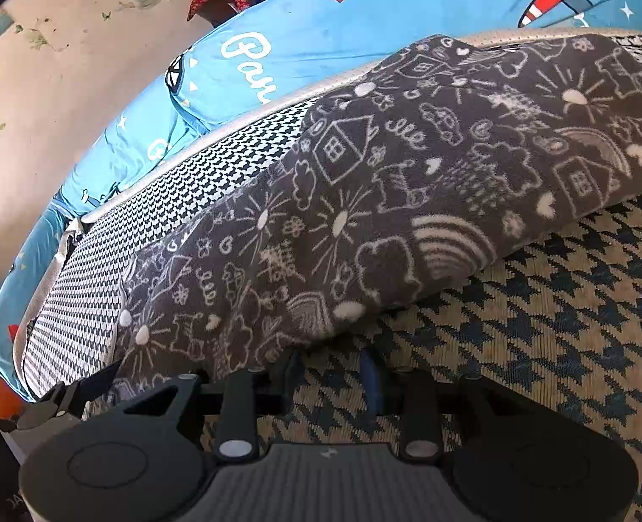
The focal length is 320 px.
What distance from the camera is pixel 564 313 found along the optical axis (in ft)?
0.37

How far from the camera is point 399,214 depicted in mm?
149

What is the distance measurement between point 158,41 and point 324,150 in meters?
1.83

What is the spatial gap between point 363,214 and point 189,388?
12.1cm

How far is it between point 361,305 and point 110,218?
73.6 centimetres

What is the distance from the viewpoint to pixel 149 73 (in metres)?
1.29

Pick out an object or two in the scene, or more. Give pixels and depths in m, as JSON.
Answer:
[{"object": "garment", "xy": [367, 177], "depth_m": 0.180}, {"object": "mat", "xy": [558, 305], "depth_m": 0.117}]

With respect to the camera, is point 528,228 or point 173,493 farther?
point 528,228

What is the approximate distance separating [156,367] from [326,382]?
0.13 metres

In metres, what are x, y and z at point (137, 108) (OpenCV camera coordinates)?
(-0.380, -0.322, 0.518)

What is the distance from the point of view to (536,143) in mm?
122

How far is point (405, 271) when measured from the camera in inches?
5.31

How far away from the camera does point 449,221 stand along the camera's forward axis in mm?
131

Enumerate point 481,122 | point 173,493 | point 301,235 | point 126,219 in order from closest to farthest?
point 173,493 → point 481,122 → point 301,235 → point 126,219

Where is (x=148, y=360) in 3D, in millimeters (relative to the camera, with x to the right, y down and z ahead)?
(-132, 74, 206)

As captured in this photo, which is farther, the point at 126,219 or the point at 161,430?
the point at 126,219

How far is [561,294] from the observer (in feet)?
0.39

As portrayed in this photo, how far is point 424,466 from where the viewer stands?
1.87 inches
